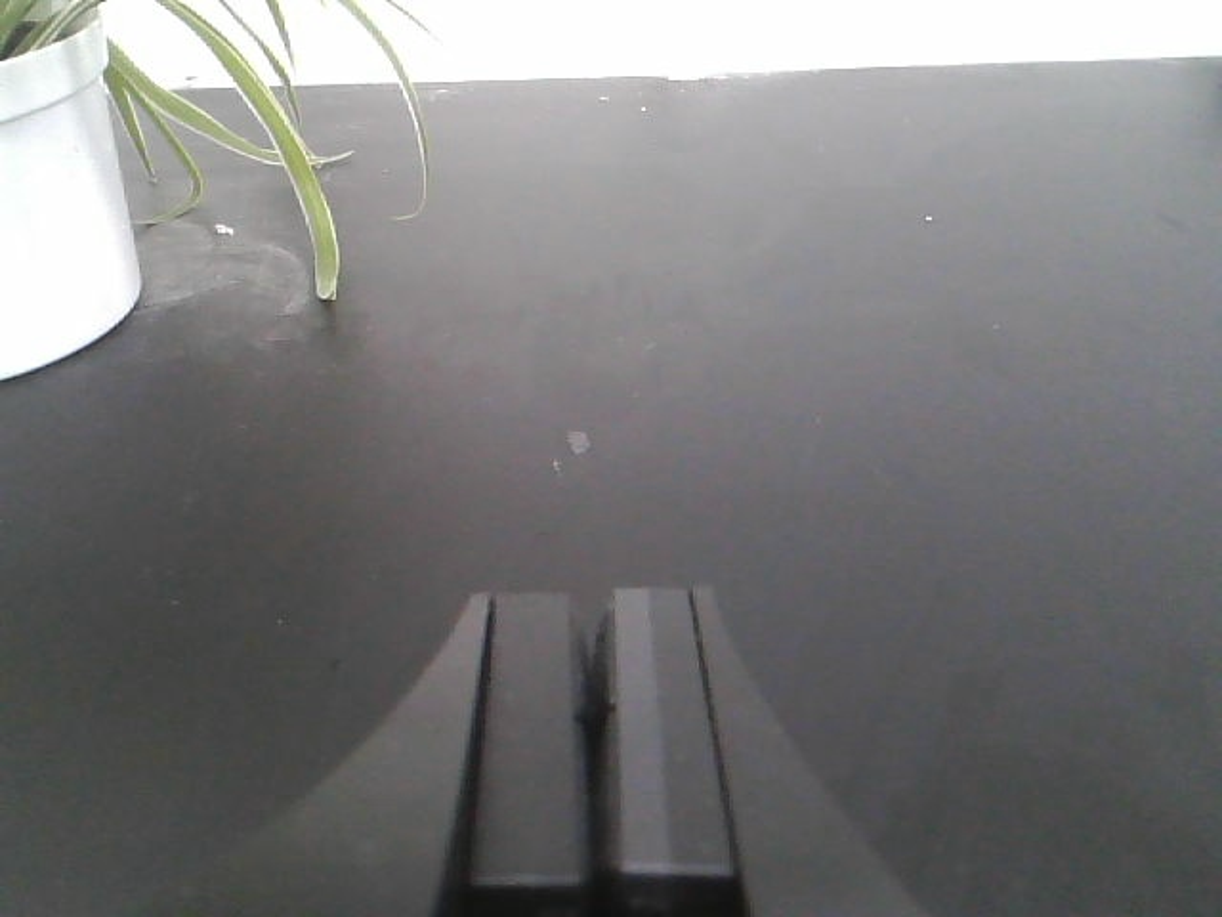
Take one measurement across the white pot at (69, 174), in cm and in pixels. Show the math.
True size ≈ 13.4 cm
Edge pixels: (69, 37), (69, 352)
Size in the image = 352 - 37 = 315 px
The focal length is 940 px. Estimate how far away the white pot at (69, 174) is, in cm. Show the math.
Depth = focal length · true size / size in the image = 940 · 13.4 / 315 = 40.0 cm
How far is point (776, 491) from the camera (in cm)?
34.1
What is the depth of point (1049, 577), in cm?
30.3
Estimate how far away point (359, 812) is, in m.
0.077
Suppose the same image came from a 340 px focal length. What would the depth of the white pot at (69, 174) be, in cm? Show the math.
Depth = focal length · true size / size in the image = 340 · 13.4 / 315 = 14.5 cm
